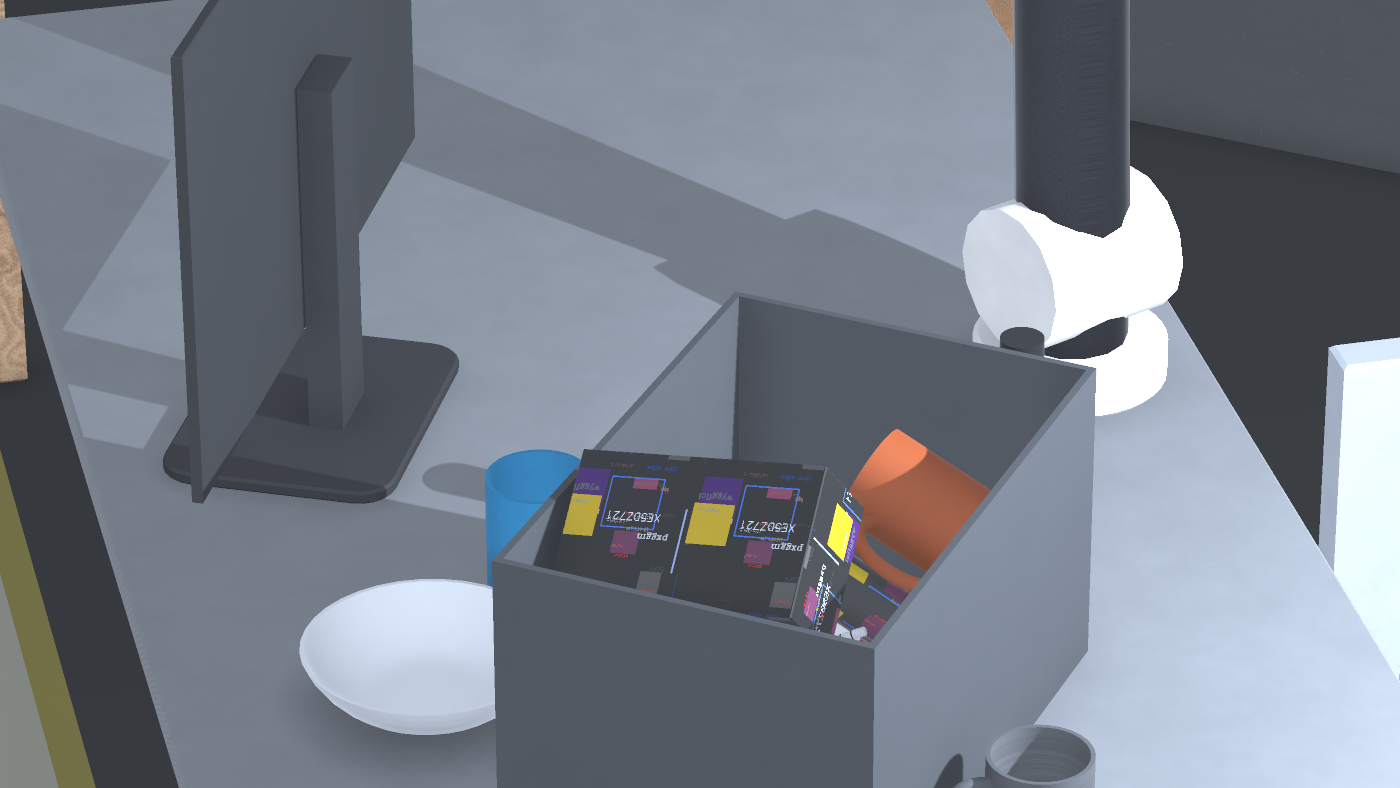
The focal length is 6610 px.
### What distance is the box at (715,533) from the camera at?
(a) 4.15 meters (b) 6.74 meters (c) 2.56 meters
(a)

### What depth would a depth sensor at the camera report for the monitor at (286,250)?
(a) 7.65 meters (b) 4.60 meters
(b)

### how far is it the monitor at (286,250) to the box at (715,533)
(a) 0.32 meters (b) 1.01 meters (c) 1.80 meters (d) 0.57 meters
(d)

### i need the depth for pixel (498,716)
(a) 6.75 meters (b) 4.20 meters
(b)

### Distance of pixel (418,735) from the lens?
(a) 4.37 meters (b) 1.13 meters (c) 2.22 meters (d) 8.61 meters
(a)

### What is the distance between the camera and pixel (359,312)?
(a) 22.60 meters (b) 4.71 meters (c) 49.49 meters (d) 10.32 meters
(b)

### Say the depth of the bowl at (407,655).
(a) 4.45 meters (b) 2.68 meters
(a)

